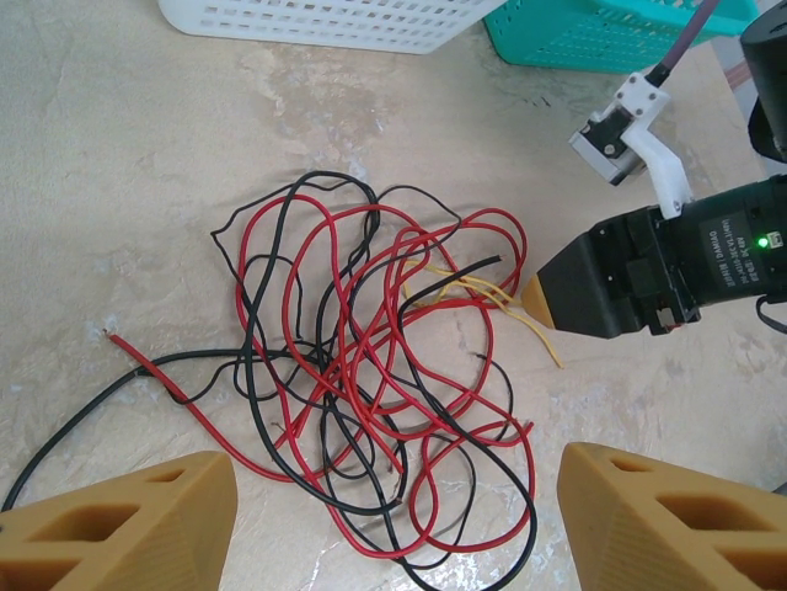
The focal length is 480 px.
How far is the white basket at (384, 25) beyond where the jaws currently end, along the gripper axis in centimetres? 28.1 cm
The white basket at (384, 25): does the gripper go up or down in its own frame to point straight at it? up
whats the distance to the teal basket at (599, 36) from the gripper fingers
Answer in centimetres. 40.9 cm
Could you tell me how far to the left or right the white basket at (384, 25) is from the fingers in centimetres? left by 0.6 cm
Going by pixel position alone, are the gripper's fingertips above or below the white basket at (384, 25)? below
